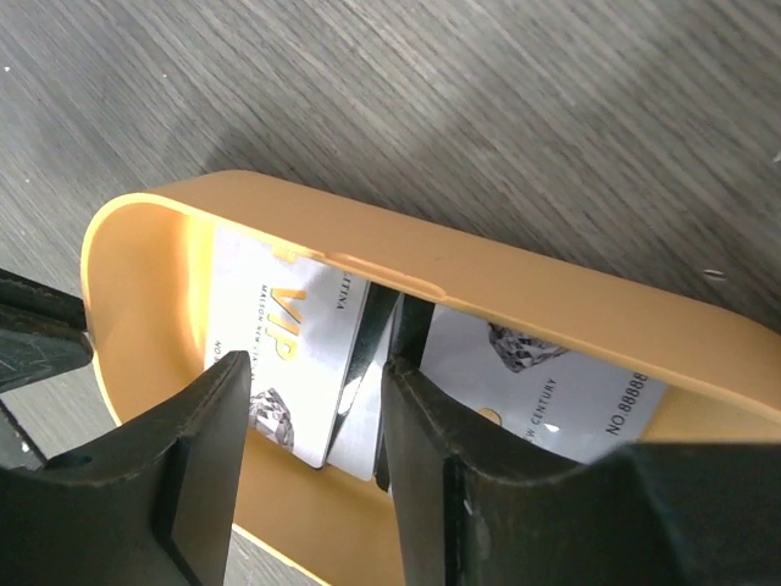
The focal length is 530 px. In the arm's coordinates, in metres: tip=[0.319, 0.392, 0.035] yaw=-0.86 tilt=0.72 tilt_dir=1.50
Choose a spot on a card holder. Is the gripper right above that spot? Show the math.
Card holder: pixel (751, 393)
Going straight down, the gripper lands at: (325, 353)
Offset right in the picture ≈ 0.091 m
Offset up in the picture ≈ 0.032 m (as if seen from straight overhead; perspective puts the point's pixel below the landing spot)
Picture right, in the arm's axes = (cos(yaw), sin(yaw)) = (cos(-0.86), sin(-0.86)) = (0.652, -0.758)
Picture up, in the arm's axes = (-sin(yaw), cos(yaw)) = (0.758, 0.652)
Move = offset right × picture right + offset up × picture up = 0.091 × (0.652, -0.758) + 0.032 × (0.758, 0.652) = (0.084, -0.048) m
Target = tip + move = (0.319, 0.392) + (0.084, -0.048) = (0.403, 0.344) m
Distance to move = √(0.084² + (-0.048)²) = 0.097 m
Lined up (within 0.02 m)? 0.097 ≥ 0.02, so no
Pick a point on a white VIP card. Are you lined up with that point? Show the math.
White VIP card: pixel (284, 308)
Going straight down, the gripper lands at: (325, 353)
Offset right in the picture ≈ -0.014 m
Offset up in the picture ≈ 0.012 m
Picture right, in the arm's axes = (cos(yaw), sin(yaw)) = (cos(-0.86), sin(-0.86)) = (0.652, -0.758)
Picture up, in the arm's axes = (-sin(yaw), cos(yaw)) = (0.758, 0.652)
Move = offset right × picture right + offset up × picture up = -0.014 × (0.652, -0.758) + 0.012 × (0.758, 0.652) = (0.000, 0.018) m
Target = tip + move = (0.319, 0.392) + (0.000, 0.018) = (0.319, 0.410) m
Distance to move = √(0.000² + 0.018²) = 0.018 m
Lined up (within 0.02 m)? 0.018 < 0.02, so yes
